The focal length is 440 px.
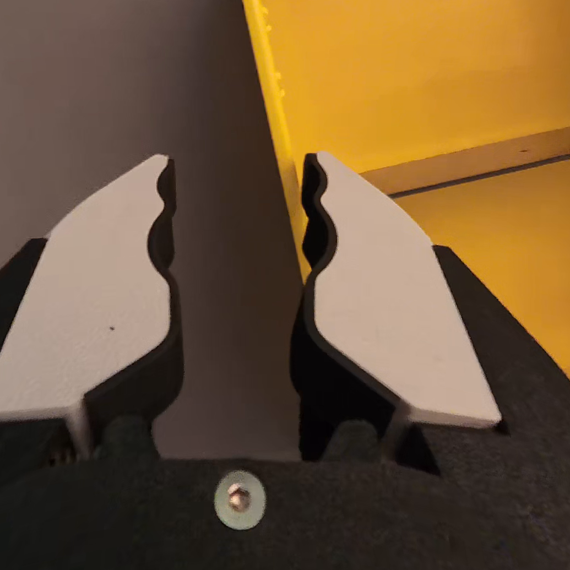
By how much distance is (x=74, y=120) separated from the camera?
0.693 ft

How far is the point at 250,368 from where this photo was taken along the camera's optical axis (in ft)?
0.86

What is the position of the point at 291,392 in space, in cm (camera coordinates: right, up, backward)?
(0.2, -5.6, -26.9)

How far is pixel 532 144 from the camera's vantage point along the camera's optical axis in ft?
0.70

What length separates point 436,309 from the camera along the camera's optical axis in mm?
84

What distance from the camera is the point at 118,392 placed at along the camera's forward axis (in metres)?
0.07

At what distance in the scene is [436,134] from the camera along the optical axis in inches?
9.09

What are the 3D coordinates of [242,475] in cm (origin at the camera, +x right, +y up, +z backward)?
(-0.5, -2.1, -5.8)

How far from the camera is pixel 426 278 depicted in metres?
0.09

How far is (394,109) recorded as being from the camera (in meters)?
0.22

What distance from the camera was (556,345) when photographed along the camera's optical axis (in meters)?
0.27

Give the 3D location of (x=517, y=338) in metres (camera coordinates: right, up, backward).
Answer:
(0.038, -0.007, -0.081)
